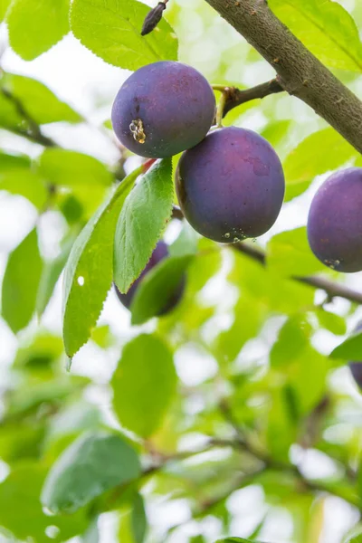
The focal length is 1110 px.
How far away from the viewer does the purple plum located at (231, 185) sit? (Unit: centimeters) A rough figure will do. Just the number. 37
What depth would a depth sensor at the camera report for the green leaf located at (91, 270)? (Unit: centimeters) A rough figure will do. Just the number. 38
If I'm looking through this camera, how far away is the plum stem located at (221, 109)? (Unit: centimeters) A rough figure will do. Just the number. 38
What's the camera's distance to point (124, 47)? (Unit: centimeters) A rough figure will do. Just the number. 38
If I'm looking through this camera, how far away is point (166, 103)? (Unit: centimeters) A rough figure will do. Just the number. 35
